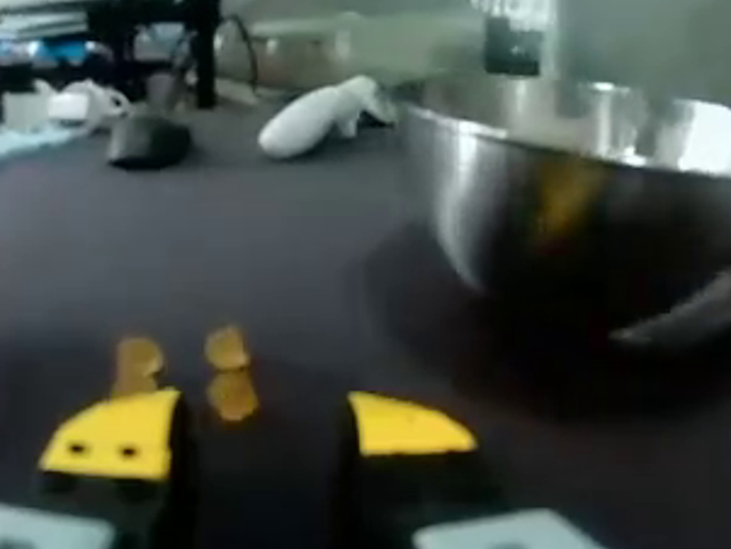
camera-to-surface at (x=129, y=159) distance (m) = 0.366
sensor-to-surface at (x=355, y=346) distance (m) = 0.198
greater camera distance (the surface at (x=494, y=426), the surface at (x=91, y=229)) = surface at (x=91, y=229)
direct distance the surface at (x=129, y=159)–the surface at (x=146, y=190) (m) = 0.059
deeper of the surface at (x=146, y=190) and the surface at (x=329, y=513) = surface at (x=146, y=190)
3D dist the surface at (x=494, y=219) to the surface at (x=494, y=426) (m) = 0.069
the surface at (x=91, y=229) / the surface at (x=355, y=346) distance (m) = 0.176
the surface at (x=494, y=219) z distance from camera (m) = 0.142
